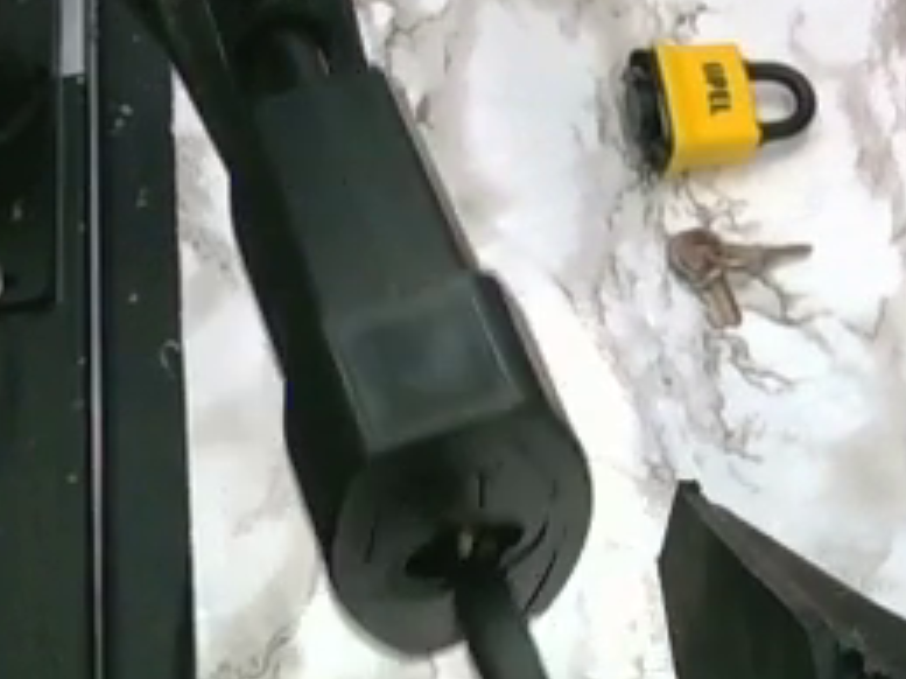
gripper opening for the small yellow padlock (cm) ... 4
distance camera to the small yellow padlock (cm) ... 51
the small yellow padlock maximum length (cm) ... 7
